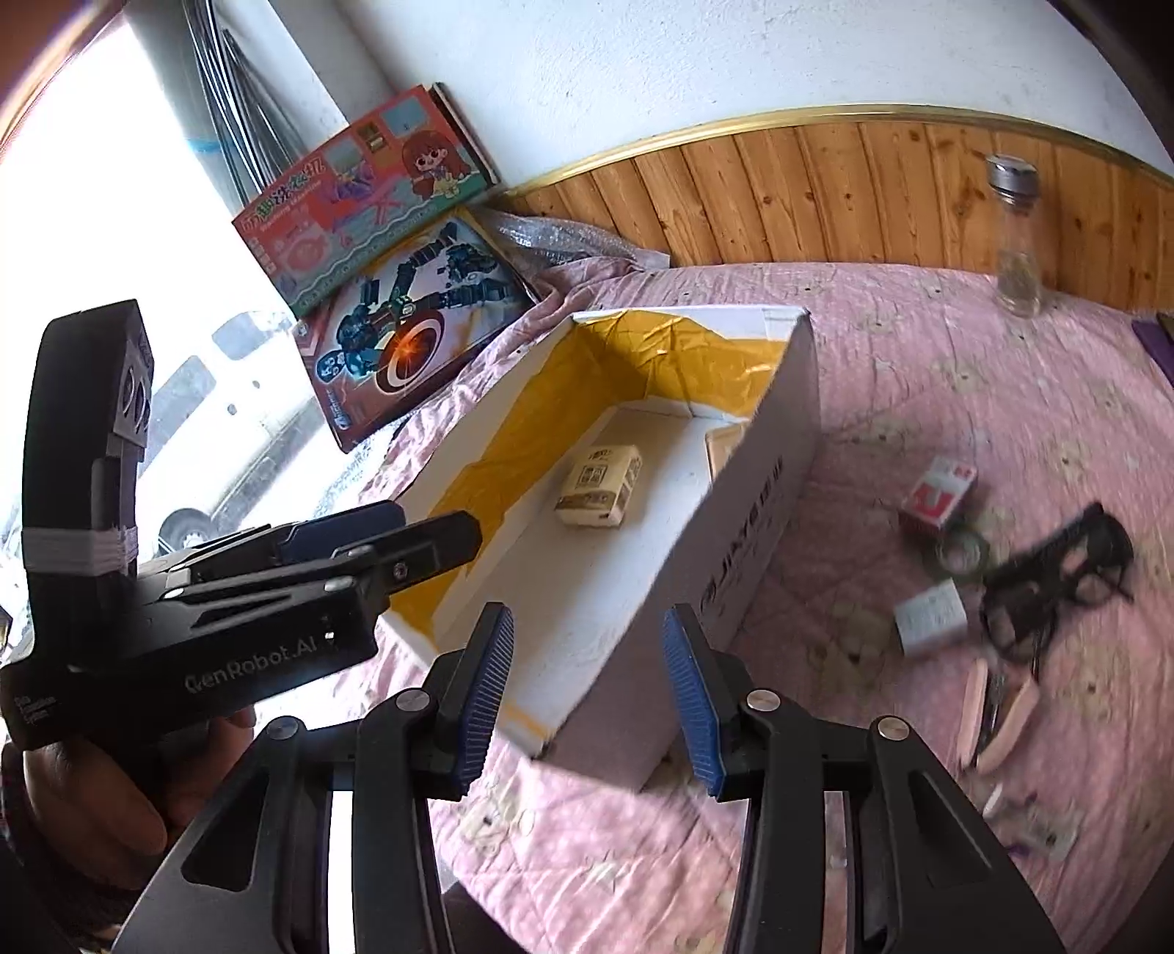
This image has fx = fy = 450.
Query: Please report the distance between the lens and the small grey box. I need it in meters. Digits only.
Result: 0.191
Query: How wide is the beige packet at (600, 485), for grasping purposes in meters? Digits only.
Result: 0.058
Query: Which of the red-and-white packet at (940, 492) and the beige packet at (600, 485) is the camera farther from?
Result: beige packet
